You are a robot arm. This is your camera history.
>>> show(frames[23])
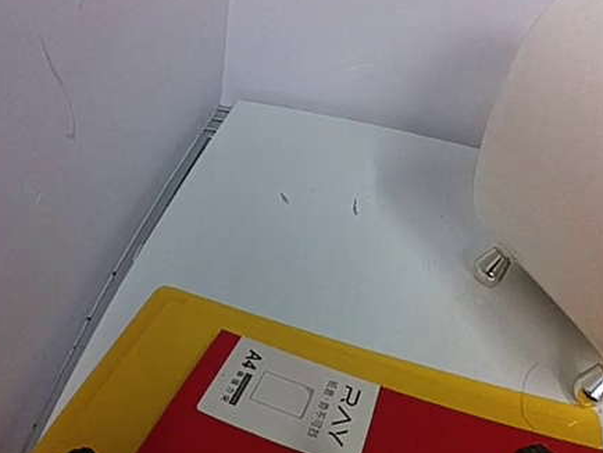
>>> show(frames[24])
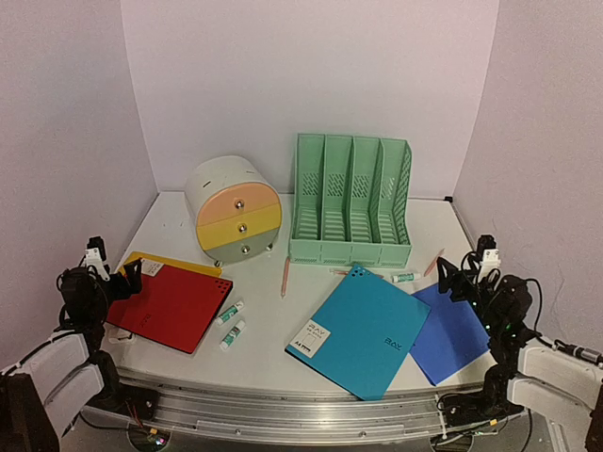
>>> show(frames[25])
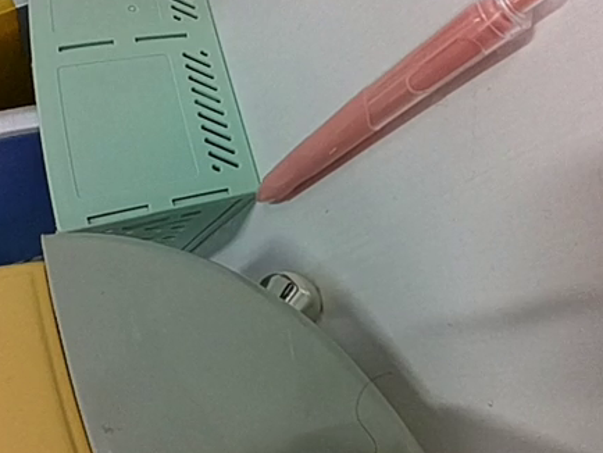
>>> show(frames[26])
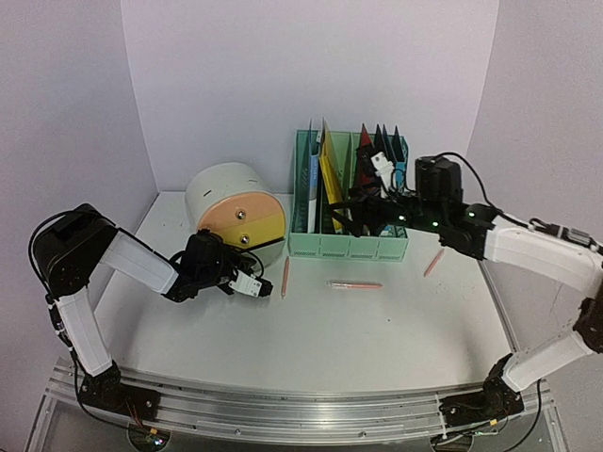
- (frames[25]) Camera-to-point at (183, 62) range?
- Estimated at 20.5 centimetres.
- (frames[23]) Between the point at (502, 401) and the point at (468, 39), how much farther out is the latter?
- Around 24.0 centimetres deeper.
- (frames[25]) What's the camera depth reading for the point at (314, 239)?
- It's about 17.8 centimetres away.
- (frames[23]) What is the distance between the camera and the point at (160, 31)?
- About 33.0 centimetres from the camera.
